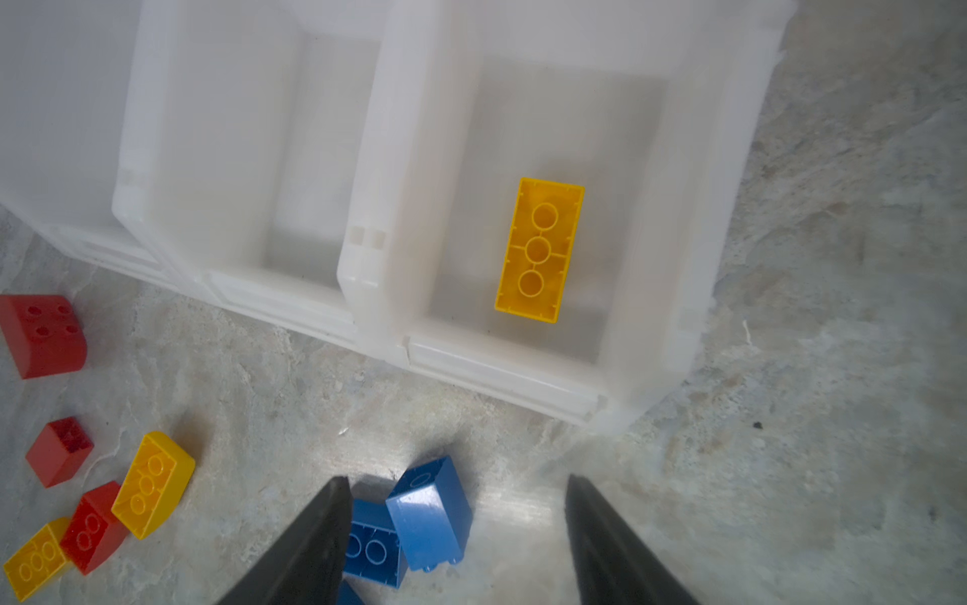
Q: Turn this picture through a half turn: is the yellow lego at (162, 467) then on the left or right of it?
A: Right
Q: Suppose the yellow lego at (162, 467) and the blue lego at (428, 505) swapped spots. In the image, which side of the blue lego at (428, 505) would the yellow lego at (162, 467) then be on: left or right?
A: Right
